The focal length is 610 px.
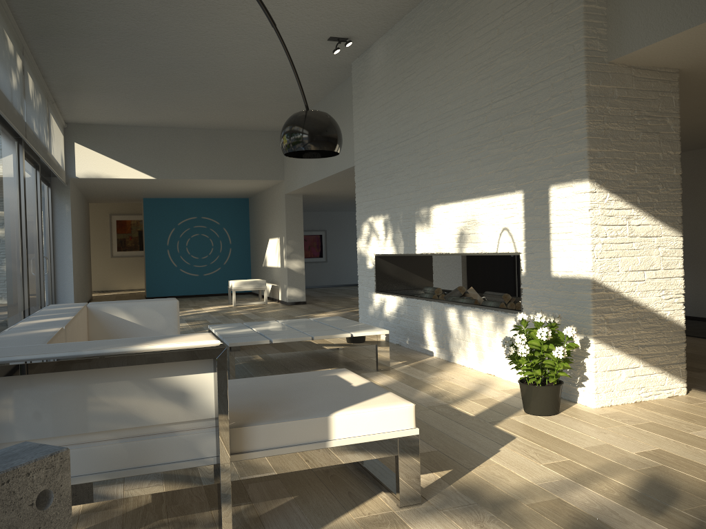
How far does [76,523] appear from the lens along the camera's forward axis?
2148 mm

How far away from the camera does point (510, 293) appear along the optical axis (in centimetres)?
915

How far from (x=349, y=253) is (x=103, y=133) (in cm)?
757

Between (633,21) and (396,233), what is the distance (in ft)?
9.99

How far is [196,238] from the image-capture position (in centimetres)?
1354

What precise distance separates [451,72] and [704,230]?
3930 mm

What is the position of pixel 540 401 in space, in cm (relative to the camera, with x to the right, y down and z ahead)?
(101, 78, 330)

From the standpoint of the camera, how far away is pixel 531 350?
3512 millimetres

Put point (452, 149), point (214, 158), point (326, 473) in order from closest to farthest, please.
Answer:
1. point (326, 473)
2. point (452, 149)
3. point (214, 158)

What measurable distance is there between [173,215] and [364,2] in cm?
918

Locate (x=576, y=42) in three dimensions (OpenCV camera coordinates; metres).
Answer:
(1.27, -1.22, 3.47)

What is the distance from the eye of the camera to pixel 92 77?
7162 millimetres

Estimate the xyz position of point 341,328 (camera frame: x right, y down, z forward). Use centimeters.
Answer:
(-9, 58, 493)

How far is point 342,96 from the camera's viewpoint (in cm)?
772

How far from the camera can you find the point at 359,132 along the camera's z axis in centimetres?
675

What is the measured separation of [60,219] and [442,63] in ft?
23.1

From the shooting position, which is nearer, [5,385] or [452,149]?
[5,385]

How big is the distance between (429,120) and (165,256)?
31.1 ft

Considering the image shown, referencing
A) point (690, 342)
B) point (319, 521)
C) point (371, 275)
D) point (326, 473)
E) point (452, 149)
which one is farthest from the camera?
point (371, 275)

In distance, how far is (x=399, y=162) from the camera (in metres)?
5.78

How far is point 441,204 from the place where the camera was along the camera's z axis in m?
5.03

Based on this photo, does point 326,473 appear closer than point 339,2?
Yes
